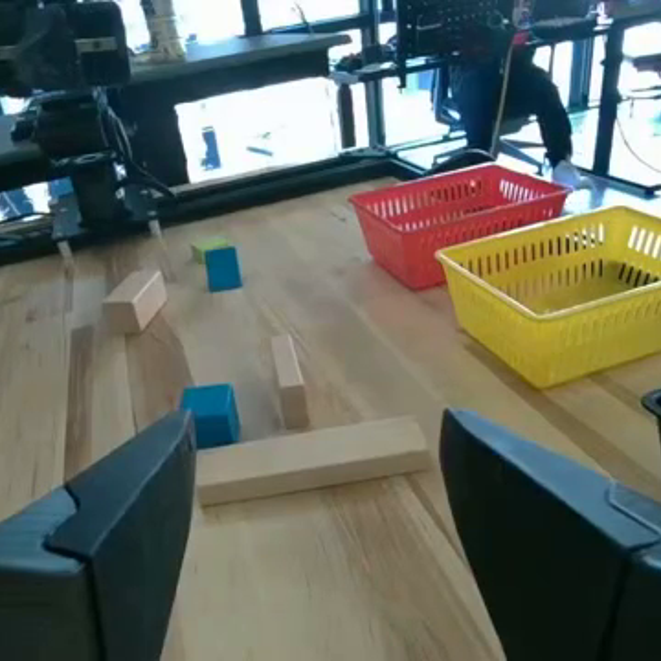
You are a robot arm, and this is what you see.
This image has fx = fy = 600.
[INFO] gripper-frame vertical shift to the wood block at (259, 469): Down by 11.8cm.
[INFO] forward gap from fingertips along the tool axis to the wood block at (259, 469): 16.7cm.
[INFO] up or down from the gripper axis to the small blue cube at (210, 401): Down.
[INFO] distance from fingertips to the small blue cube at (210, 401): 23.5cm.
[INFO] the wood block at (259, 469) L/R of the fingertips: Left.
